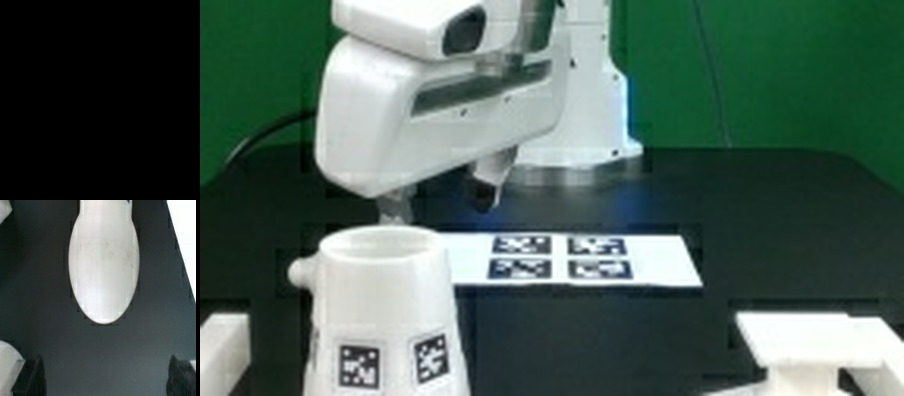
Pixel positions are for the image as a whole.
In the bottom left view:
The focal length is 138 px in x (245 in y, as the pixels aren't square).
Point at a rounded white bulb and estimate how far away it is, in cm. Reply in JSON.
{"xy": [105, 266], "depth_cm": 9.3}
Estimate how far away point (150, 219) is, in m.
0.152
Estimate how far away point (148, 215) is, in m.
0.151
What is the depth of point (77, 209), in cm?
14.9
